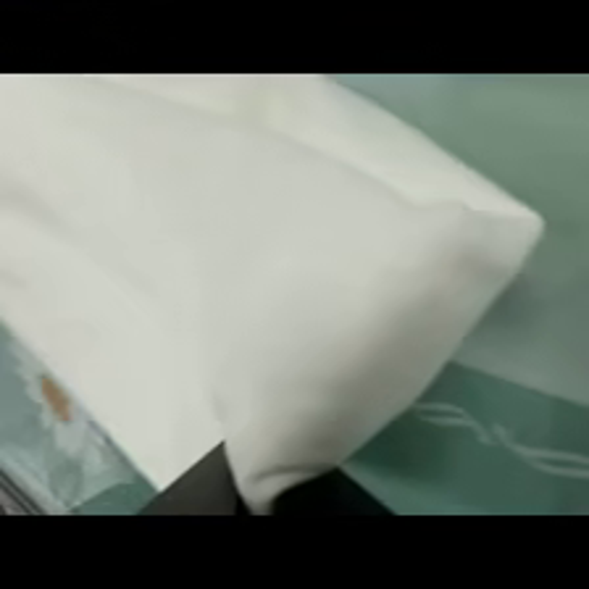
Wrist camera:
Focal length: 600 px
For this image, determine the depth of the point at <582, 332>. Measure in inches. Reply in plain English.
Answer:
Measured from the camera, the point at <582, 332> is 5.2 in away.
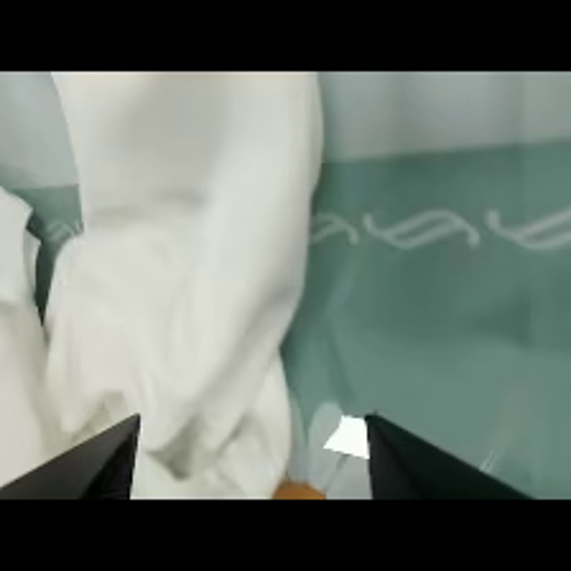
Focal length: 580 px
For this image, determine the depth of the point at <355, 235>. Measure in inches. Reply in plain English.
Answer:
Measured from the camera, the point at <355, 235> is 6.8 in away.
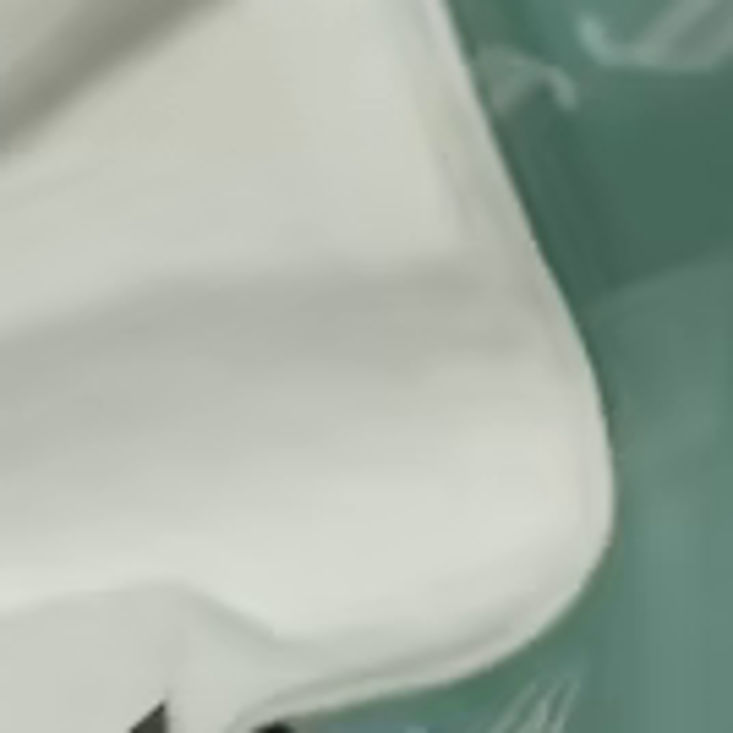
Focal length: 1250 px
For this image, determine the depth of the point at <653, 484>. Measure in inches. Reply in plain English.
Answer:
Measured from the camera, the point at <653, 484> is 7.5 in away.
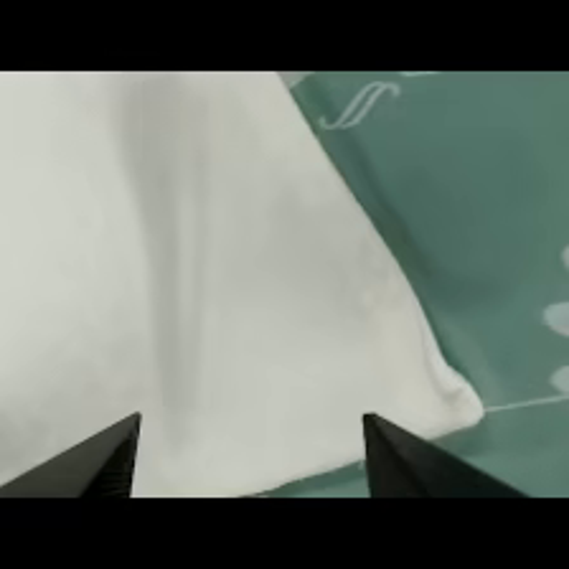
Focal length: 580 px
For this image, determine the depth of the point at <542, 420>. Measure in inches. Reply in plain English.
Answer:
Measured from the camera, the point at <542, 420> is 8.1 in away.
